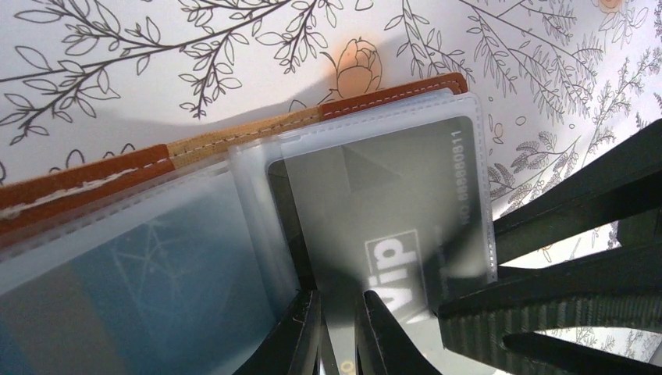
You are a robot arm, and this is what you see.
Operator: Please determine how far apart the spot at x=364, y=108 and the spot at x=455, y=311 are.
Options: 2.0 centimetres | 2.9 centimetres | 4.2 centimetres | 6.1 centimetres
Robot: 6.1 centimetres
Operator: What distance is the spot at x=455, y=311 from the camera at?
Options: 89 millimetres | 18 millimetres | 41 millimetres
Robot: 89 millimetres
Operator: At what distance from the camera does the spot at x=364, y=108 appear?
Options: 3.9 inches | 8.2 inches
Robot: 3.9 inches
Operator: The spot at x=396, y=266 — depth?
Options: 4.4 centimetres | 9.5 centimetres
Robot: 9.5 centimetres
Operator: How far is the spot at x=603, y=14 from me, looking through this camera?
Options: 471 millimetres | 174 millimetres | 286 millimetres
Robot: 174 millimetres
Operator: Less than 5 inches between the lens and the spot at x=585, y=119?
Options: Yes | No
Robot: No
